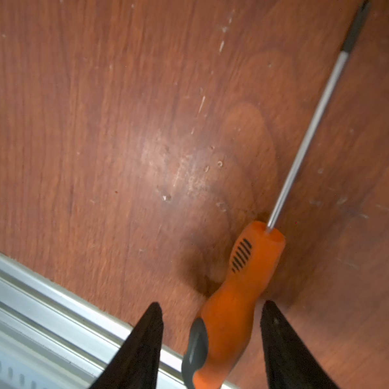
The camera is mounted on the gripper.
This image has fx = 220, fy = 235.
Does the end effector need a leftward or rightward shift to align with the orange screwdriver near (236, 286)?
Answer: right
